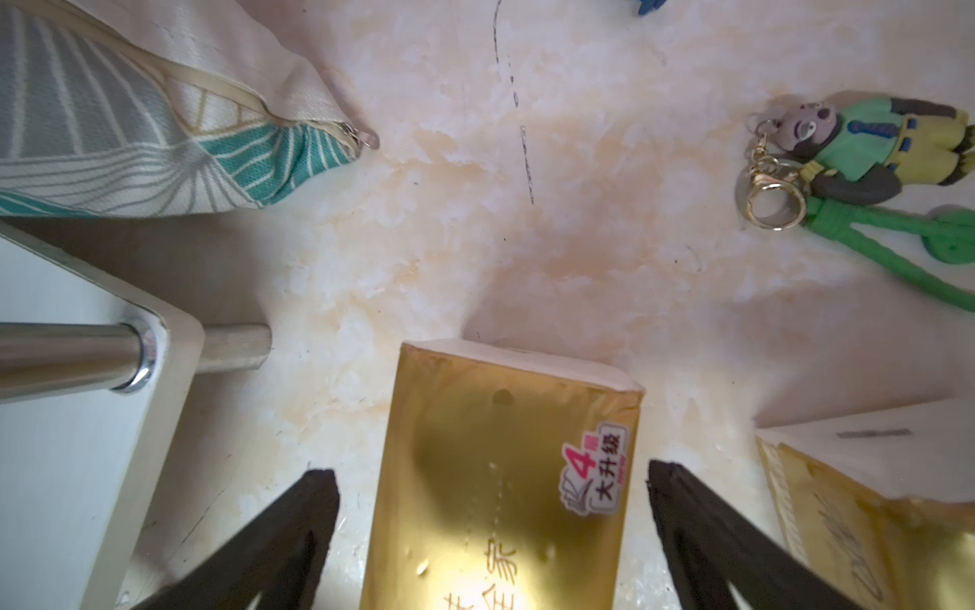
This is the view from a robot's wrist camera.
Please find the distance between the shiny soft gold tissue pack at (509, 450) and the gripper's fingertips. Use millimetres.
14 millimetres in a straight line.
